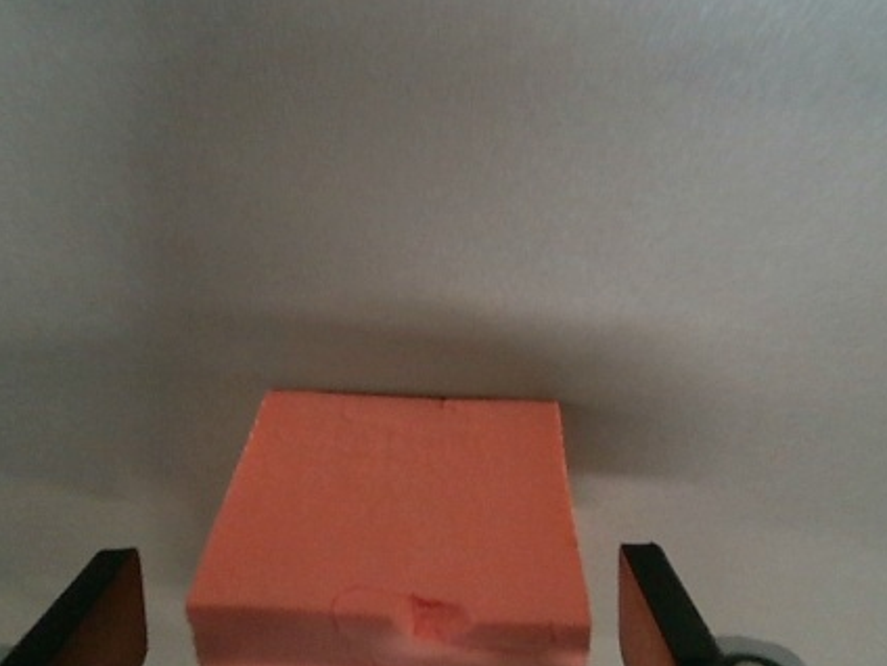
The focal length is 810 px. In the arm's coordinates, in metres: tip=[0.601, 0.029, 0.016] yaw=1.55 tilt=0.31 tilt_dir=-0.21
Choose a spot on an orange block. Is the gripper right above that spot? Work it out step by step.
Orange block: at (383, 581)
Where the gripper would land: (382, 562)
Error right in the image ≈ 0.005 m
Error up in the image ≈ 0.028 m, after correcting for the viewing angle (in raw pixels, the point is below the landing spot)
Image right, in the arm's axes = (cos(yaw), sin(yaw)) = (cos(1.55), sin(1.55)) = (0.021, 1.000)
Image up, in the arm's axes = (-sin(yaw), cos(yaw)) = (-1.000, 0.021)
Move = error right × image right + error up × image up = 0.005 × (0.021, 1.000) + 0.028 × (-1.000, 0.021) = (-0.028, 0.006) m
New position = tip + move = (0.601, 0.029) + (-0.028, 0.006) = (0.573, 0.035) m
Length of the move = √((-0.028)² + 0.006²) = 0.029 m
Lined up (within 0.02 m)? 0.029 ≥ 0.02, so no
